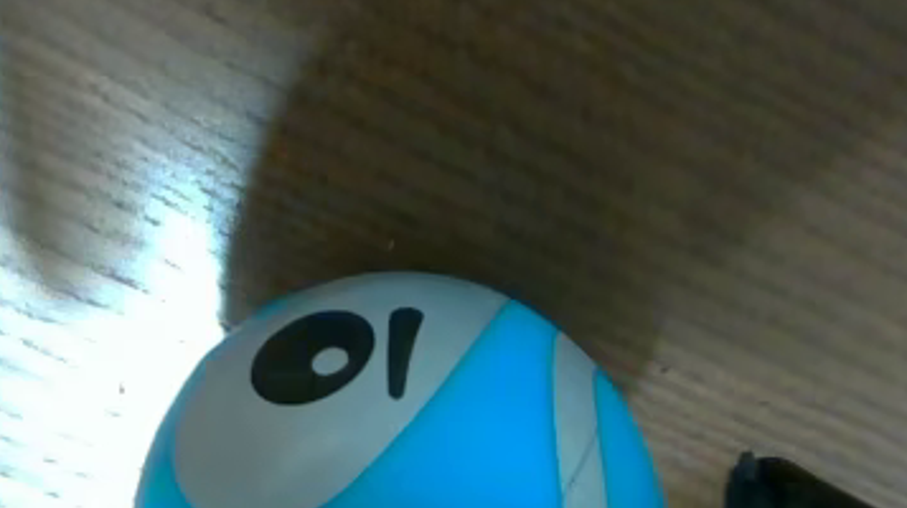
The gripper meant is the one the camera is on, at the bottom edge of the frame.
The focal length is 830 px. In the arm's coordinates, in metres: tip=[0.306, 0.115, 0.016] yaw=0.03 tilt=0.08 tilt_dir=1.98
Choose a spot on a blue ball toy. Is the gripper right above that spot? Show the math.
Blue ball toy: pixel (405, 504)
Where the gripper would land: (334, 363)
Offset right in the picture ≈ 0.007 m
Offset up in the picture ≈ 0.016 m, ignoring height (the point only appears below the landing spot because of the viewpoint)
Picture right, in the arm's axes = (cos(yaw), sin(yaw)) = (cos(0.03), sin(0.03)) = (1.000, 0.030)
Picture up, in the arm's axes = (-sin(yaw), cos(yaw)) = (-0.030, 1.000)
Move = offset right * picture right + offset up * picture up = 0.007 * (1.000, 0.030) + 0.016 * (-0.030, 1.000) = (0.007, 0.016) m
New position = tip + move = (0.306, 0.115) + (0.007, 0.016) = (0.313, 0.131) m
Distance to move = sqrt(0.007^2 + 0.016^2) = 0.017 m
Lined up (within 0.02 m)? 0.017 < 0.02, so yes
